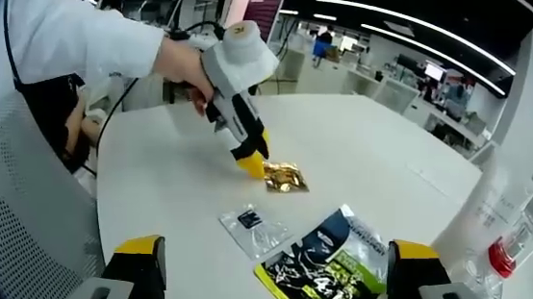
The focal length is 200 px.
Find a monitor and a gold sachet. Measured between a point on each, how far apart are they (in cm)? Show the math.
Monitor: pixel (258, 1), depth ≈ 55.0 cm
Gold sachet: pixel (284, 177), depth ≈ 31.1 cm
Offset in the image plane ≈ 53.7 cm
Depth offset = 55.0 - 31.1 = 23.9 cm
Distance = √(offset in the image plane² + depth offset²) = √(53.7² + 23.9²) = 58.8 cm
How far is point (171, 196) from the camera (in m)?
0.23
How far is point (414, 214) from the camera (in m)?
0.29
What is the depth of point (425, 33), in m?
3.25
